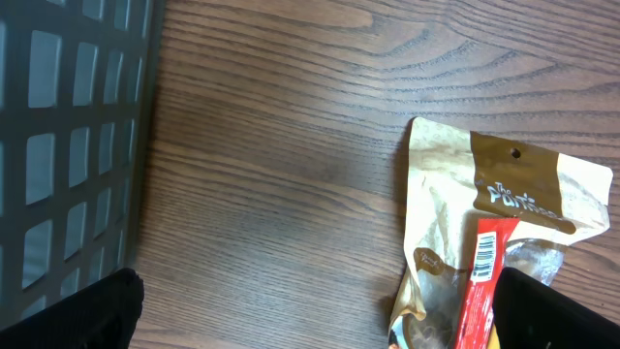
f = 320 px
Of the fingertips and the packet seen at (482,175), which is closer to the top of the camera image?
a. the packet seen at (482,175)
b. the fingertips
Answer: a
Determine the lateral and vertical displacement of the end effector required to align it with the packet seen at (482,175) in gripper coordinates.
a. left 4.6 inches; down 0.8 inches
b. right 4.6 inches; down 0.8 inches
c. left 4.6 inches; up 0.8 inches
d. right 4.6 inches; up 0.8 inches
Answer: b
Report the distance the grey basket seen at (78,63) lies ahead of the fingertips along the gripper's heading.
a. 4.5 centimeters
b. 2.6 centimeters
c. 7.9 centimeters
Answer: c
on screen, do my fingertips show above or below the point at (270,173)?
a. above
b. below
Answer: b
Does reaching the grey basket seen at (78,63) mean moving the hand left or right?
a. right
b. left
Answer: b
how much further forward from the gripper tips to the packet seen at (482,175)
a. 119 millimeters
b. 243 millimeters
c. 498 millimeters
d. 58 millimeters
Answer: a
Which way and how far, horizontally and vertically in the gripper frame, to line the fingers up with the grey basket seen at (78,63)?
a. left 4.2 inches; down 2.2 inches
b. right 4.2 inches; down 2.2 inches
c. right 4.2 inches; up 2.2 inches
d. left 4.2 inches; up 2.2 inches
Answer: d
